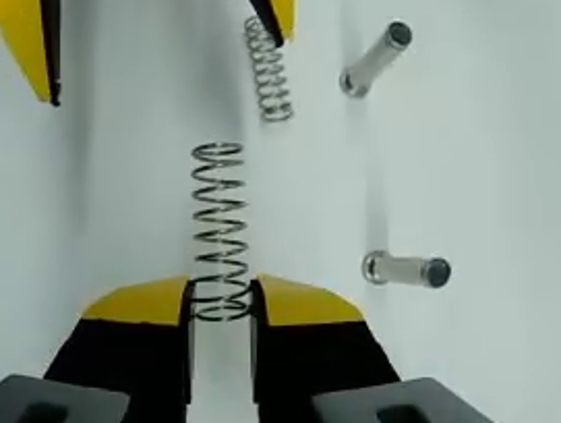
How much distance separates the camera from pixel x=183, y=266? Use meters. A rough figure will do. It's 0.20 metres away.
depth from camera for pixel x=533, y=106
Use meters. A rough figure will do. Close to 0.24 metres.
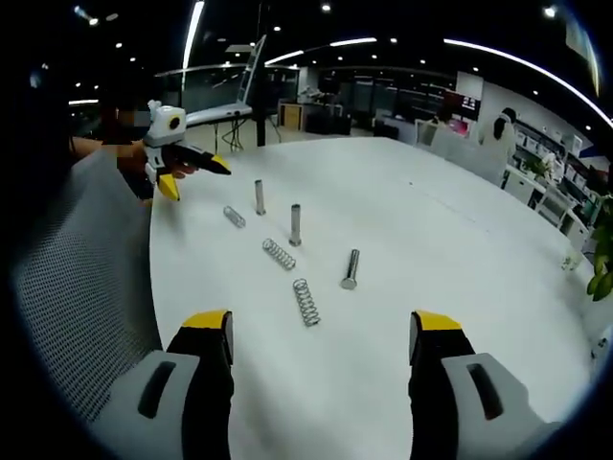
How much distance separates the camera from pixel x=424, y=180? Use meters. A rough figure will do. It's 0.54 metres away.
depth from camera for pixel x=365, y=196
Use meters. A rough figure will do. Close to 0.41 metres.
